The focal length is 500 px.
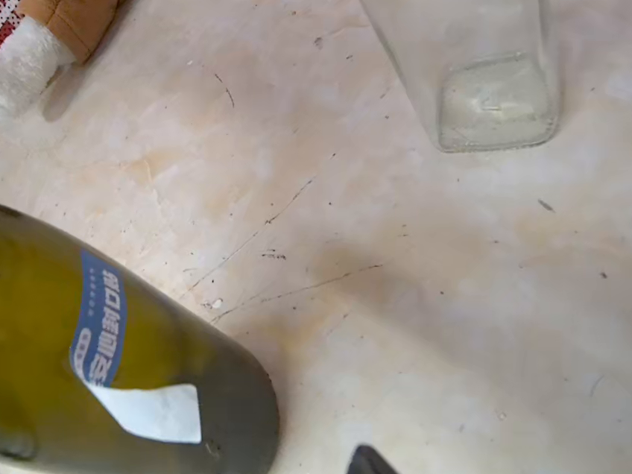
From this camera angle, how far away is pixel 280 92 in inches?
14.16

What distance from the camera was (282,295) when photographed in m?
0.29

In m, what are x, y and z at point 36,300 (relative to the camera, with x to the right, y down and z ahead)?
(-0.081, 0.018, 0.133)

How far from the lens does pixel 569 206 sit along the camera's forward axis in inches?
10.12

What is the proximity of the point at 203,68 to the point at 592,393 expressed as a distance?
32.4cm

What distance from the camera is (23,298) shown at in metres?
0.13

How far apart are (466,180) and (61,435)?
21.7cm

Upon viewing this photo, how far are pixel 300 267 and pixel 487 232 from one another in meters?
0.09

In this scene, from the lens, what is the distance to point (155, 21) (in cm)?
48.4

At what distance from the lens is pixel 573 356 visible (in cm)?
23.4

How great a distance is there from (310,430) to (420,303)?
0.08 meters

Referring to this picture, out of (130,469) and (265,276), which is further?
(265,276)

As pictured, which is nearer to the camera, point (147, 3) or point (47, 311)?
point (47, 311)

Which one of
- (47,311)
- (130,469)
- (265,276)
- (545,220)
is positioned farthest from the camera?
(265,276)

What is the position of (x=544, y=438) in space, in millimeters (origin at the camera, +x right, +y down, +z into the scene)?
(78, 68, 226)

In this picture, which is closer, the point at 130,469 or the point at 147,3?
the point at 130,469

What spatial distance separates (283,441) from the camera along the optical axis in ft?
0.85

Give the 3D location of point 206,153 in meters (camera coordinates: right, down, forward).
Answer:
(-0.081, -0.059, 0.368)

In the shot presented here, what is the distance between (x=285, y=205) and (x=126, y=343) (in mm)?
172

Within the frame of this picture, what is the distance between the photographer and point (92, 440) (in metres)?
0.15

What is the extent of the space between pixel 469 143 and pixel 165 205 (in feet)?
0.66

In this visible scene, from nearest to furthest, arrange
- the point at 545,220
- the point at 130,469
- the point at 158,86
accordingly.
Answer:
the point at 130,469 → the point at 545,220 → the point at 158,86

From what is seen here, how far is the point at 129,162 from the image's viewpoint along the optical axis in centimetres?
40.4
